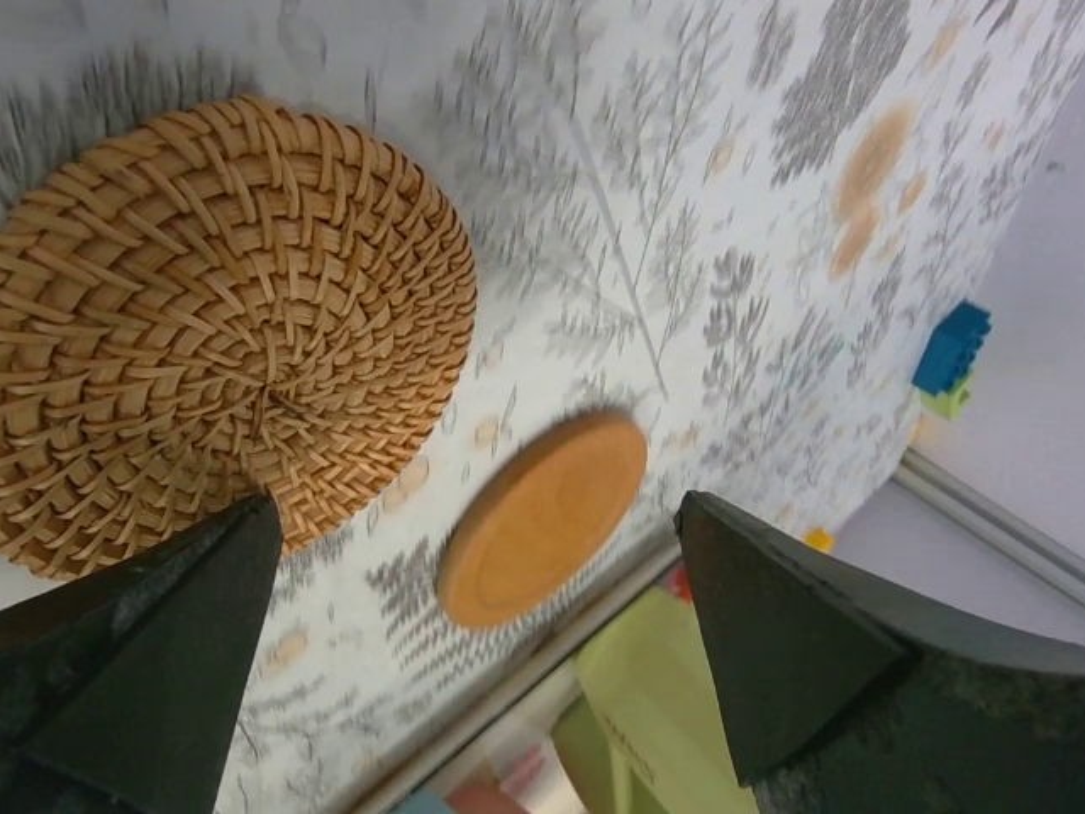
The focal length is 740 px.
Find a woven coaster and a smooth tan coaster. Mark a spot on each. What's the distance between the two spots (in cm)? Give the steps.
Woven coaster: pixel (205, 326), depth ≈ 11.5 cm
Smooth tan coaster: pixel (545, 512), depth ≈ 23.7 cm
Difference across the image ≈ 7.8 cm
Depth difference = 23.7 − 11.5 = 12.2 cm
Straight-line distance = √(difference across the image² + depth difference²) = √(7.8² + 12.2²) = 14.5 cm
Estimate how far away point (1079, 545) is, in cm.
61.8
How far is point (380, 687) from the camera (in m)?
0.251
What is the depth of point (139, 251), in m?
0.103
